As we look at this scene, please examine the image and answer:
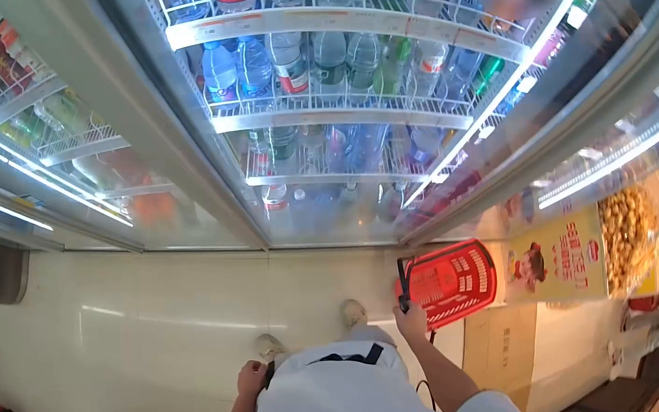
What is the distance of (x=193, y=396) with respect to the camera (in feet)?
4.49

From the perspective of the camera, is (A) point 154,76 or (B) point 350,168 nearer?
(A) point 154,76

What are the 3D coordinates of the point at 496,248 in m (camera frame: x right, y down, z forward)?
(1.055, 0.241, 1.564)

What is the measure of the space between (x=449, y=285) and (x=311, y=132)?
109.0 cm

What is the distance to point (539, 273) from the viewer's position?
1.18 meters

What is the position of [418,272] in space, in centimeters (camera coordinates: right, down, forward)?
(48.8, 34.6, 146.4)

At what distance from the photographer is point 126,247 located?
4.188 ft

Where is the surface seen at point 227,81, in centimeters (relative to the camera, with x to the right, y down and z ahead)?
(-21.1, -27.4, 54.7)

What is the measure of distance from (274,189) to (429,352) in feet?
2.59

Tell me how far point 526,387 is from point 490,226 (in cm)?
121.3

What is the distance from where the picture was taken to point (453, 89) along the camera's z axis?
1.984 ft

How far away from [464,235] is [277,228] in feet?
3.94

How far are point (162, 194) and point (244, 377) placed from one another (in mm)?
813

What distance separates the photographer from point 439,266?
56.87 inches

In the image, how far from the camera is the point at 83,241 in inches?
47.74

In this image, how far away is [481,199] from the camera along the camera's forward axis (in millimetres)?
739

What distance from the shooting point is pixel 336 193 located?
3.758 ft

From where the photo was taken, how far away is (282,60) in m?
0.53

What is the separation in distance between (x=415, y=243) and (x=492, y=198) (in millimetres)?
596
